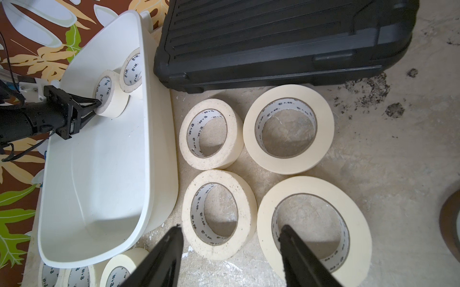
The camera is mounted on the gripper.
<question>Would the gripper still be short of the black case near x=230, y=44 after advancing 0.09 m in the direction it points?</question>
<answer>Yep</answer>
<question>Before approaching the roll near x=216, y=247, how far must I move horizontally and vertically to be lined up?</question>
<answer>Left 0.018 m, down 0.134 m</answer>
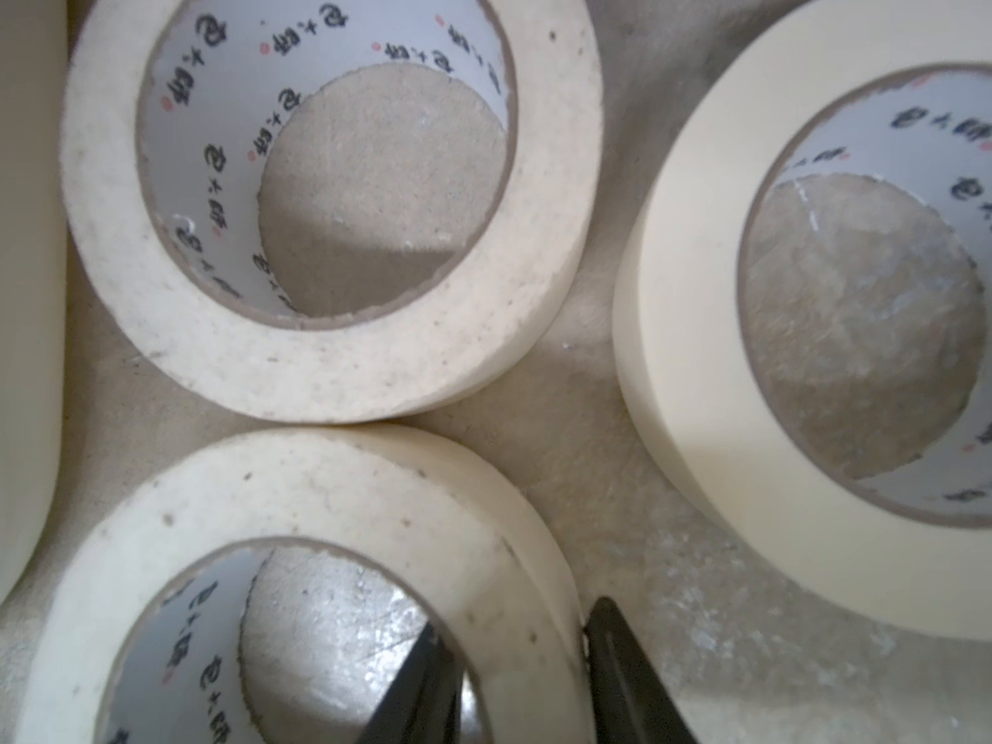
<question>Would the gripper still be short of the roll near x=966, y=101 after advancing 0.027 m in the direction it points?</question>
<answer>Yep</answer>
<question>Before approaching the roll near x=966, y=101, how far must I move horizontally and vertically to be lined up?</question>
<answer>Right 0.092 m, up 0.096 m</answer>
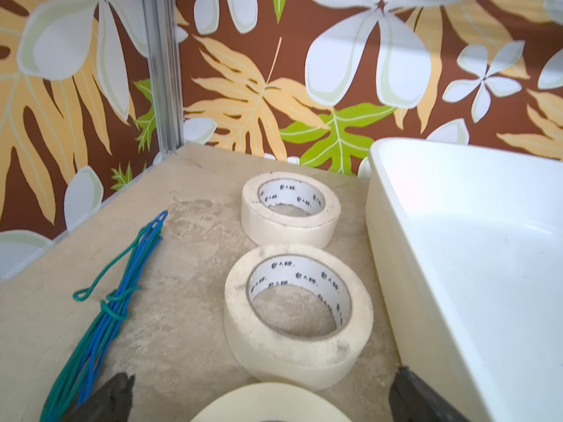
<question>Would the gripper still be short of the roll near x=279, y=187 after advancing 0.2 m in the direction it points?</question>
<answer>Yep</answer>
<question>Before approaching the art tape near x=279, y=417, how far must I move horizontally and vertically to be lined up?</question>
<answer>Right 0.007 m, down 0.057 m</answer>
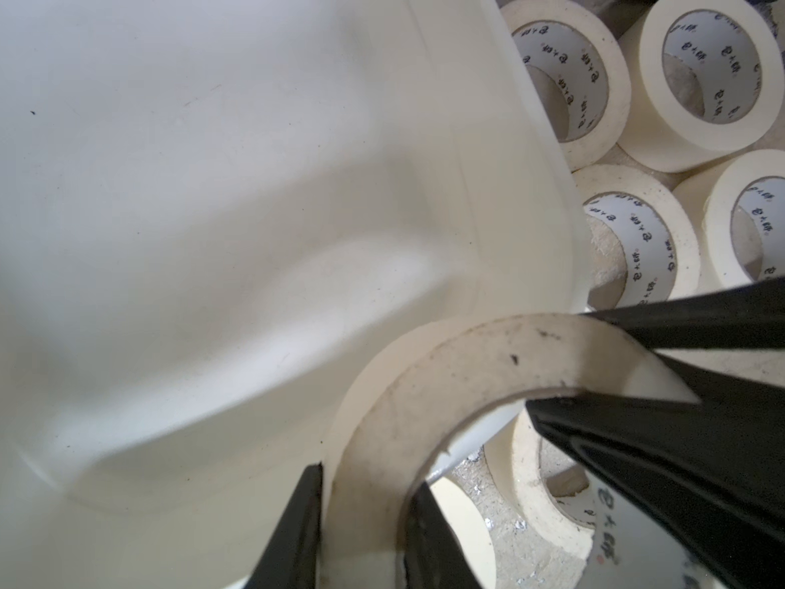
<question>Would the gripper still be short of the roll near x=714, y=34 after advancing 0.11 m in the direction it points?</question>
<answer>Yep</answer>
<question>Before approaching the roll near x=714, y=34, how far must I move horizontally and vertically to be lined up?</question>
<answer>Right 0.264 m, up 0.138 m</answer>
